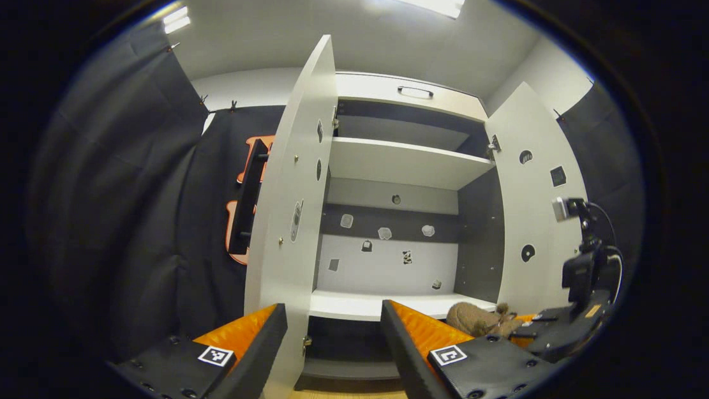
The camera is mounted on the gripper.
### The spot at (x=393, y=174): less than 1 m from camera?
Yes

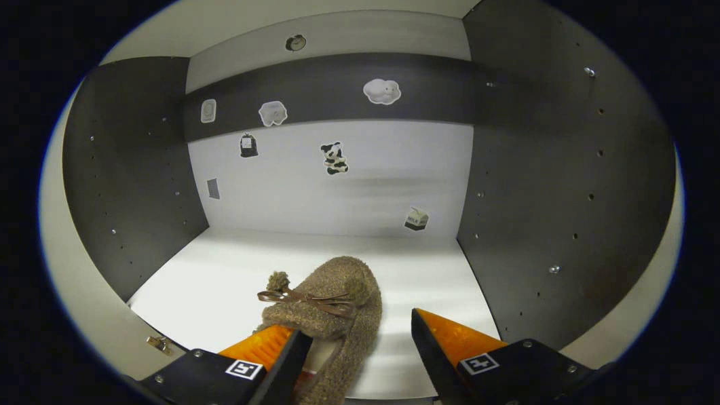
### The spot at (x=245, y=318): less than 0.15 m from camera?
No

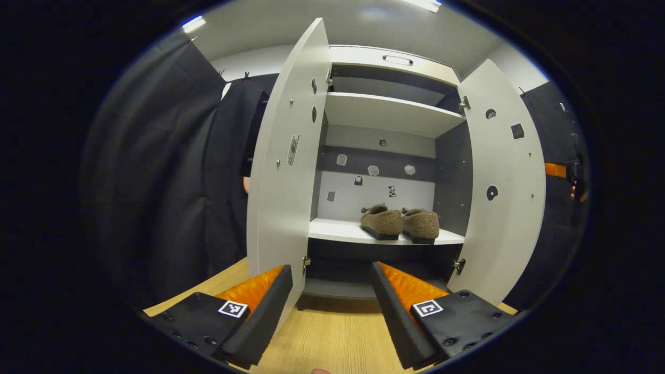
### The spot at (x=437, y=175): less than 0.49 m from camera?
No

